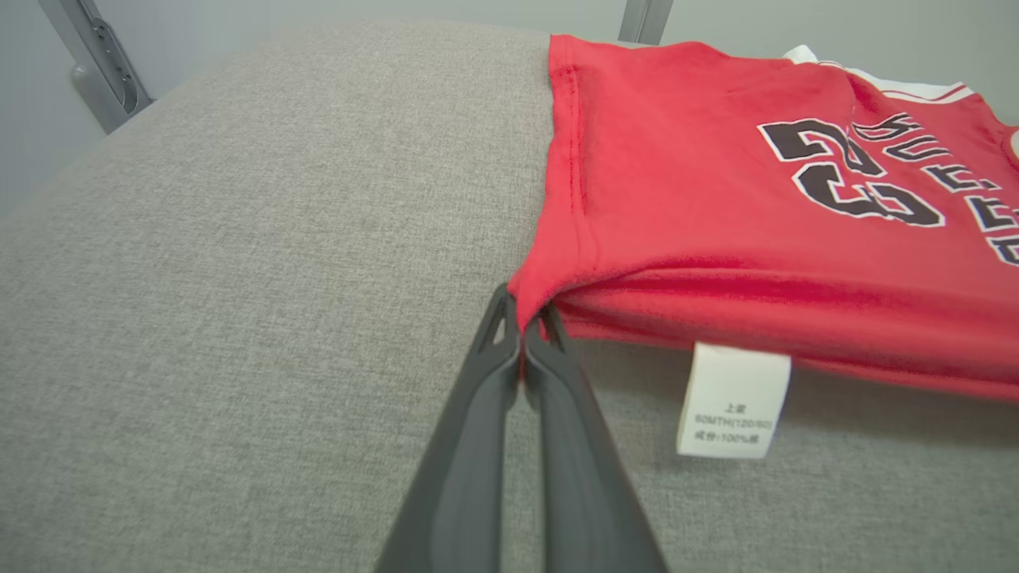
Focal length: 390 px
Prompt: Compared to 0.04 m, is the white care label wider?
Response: no

